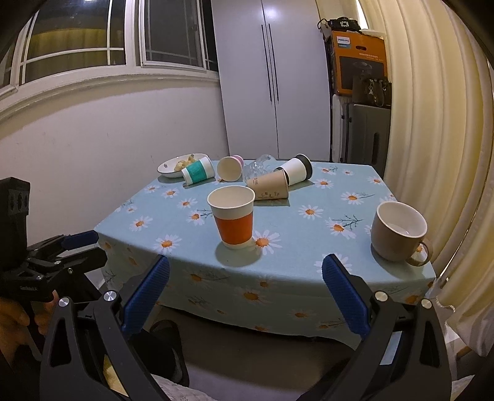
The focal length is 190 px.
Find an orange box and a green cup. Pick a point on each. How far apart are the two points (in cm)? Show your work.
Orange box: at (359, 64), depth ≈ 89.7 cm
Green cup: at (197, 174), depth ≈ 55.7 cm
Gap in the image plane ≈ 135.5 cm
Depth gap = 89.7 - 55.7 = 34.0 cm
Total distance = √(gap in the image plane² + depth gap²) = √(135.5² + 34.0²) = 139.7 cm
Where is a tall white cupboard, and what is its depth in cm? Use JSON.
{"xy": [272, 77], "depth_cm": 139.5}
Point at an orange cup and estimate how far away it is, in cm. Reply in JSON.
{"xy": [233, 217], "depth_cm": 27.9}
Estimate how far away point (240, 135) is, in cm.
178.3
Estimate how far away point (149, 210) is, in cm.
47.1
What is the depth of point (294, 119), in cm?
154.8
